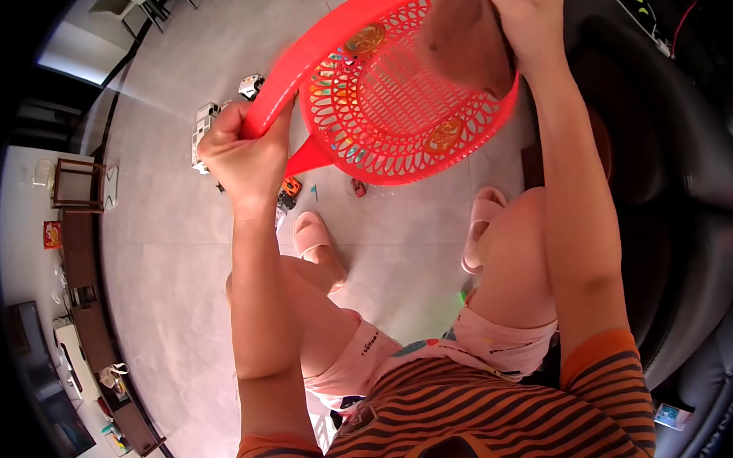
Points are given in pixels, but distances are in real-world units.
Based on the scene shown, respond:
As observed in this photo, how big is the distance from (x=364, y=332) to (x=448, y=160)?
12.59 inches

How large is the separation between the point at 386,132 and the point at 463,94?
0.188 m

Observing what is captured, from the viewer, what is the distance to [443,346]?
34.7cm

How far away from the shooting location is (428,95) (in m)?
0.439

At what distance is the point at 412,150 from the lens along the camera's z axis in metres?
0.477

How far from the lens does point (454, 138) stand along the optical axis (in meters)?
0.395

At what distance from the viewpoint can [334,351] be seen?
0.339 meters

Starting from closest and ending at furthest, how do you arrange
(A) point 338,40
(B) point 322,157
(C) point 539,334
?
(A) point 338,40, (C) point 539,334, (B) point 322,157

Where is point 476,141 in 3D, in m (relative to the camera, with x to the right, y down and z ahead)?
(0.171, -0.139, 0.354)

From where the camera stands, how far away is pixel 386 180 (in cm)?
47.5

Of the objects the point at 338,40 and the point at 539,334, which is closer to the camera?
the point at 338,40

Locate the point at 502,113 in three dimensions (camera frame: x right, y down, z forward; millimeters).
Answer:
(193, -170, 300)

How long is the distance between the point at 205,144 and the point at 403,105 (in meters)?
0.420

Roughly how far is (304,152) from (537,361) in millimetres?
573

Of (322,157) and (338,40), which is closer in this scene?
(338,40)

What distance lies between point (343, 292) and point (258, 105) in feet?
2.092

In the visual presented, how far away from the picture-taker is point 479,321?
13.24 inches

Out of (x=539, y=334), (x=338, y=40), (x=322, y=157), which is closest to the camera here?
(x=338, y=40)

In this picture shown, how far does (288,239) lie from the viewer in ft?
2.496

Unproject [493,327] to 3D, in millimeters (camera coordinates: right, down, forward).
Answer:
(179, 140, 308)

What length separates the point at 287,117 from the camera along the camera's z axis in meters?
0.186

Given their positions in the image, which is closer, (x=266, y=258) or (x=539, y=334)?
(x=266, y=258)

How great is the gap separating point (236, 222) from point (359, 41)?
409mm
